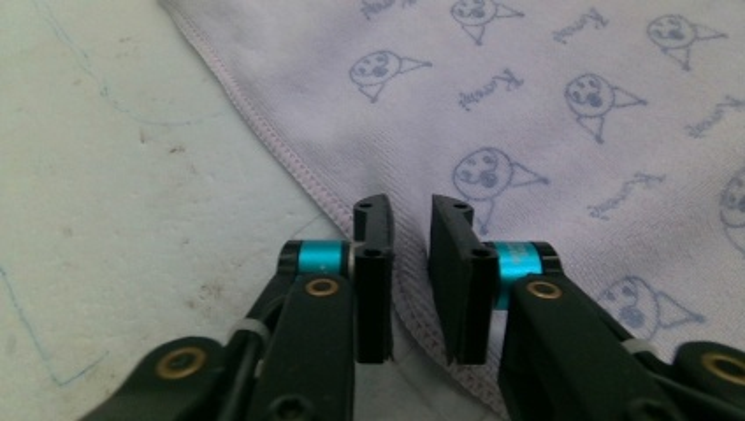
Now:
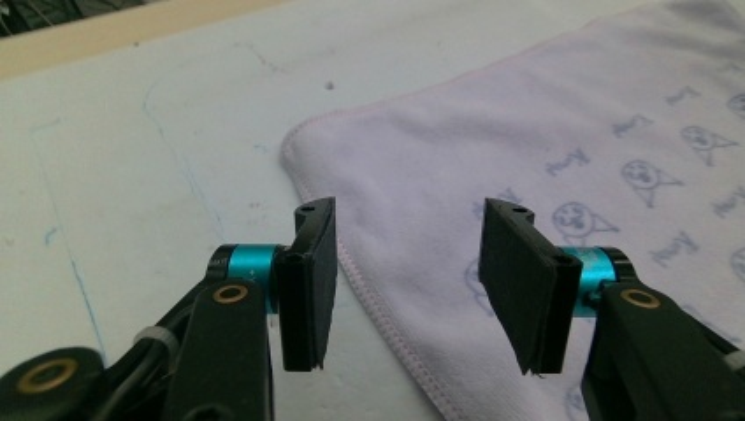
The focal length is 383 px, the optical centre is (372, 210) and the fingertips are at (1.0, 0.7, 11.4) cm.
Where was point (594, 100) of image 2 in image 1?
out of view
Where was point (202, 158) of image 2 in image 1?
[68, 5]
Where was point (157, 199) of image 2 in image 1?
[17, 46]
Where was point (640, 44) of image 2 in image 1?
out of view
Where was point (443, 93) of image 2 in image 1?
out of view
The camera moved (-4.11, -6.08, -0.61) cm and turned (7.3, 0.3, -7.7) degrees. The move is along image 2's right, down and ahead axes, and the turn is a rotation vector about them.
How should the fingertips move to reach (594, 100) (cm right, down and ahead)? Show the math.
In image 1: out of view, so can't triangulate
Depth ≈ 22.7 cm
Right of the camera ≈ 13.3 cm
Down from the camera ≈ -6.6 cm
From the fingertips = (right, down, depth) − fingertips = (13.3, -6.6, 22.7) − (1.0, 0.7, 11.4) = (12.3, -7.3, 11.3) cm
Between the fingers? no
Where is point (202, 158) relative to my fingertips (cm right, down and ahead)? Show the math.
In image 1: (68, 5)
Lens distortion: small
Corrected for the turn = (68, 5) rotated by (-7.3, -0.3, 7.7) degrees = (109, 28)
Disparity in y = 28 − 158 = -130 px
Pixels from centre = 28 − 210 = -182 px
Depth = (focal length × move down − pixels from centre × move ahead) / disparity = (383 × (-6.08) − (-182) × (-0.61)) / (-130) = (-2328.64 − 111.02) / (-130) = -2439.66 / (-130) = 18.8 cm
Right of the camera = (x − centre x) × depth / focal length = (202 − 372) × 18.8 / 383 = -8.3 cm
Down from the camera = (y − centre y) × depth / focal length = (158 − 210) × 18.8 / 383 = -2.6 cm
From the fingertips = (right, down, depth) − fingertips = (-8.3, -2.6, 18.8) − (1.0, 0.7, 11.4) = (-9.3, -3.3, 7.4) cm
Between the fingers? no
